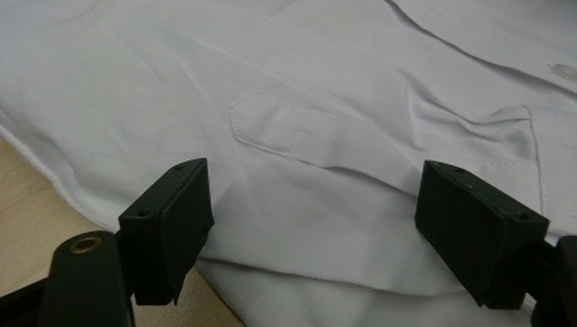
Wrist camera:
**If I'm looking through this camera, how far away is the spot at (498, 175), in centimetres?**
11 cm

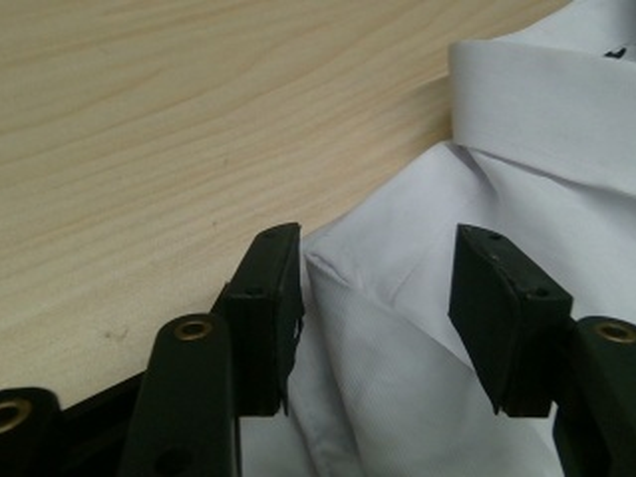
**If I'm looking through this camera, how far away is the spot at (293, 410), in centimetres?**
11 cm

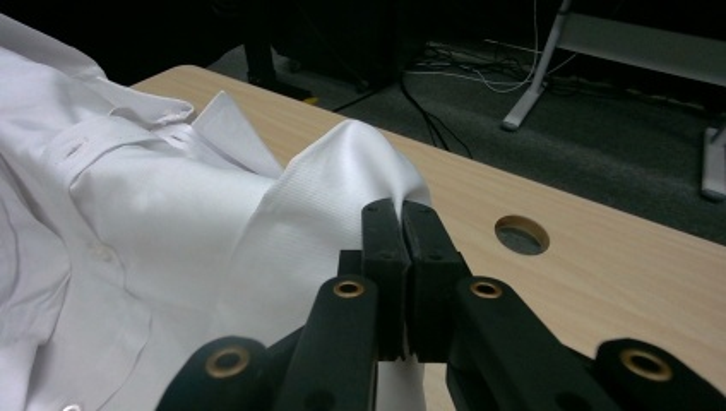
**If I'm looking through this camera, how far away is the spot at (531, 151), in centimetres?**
153 cm

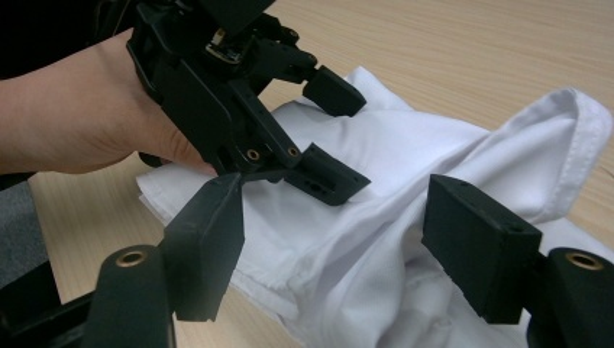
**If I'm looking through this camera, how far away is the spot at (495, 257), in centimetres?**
7 cm

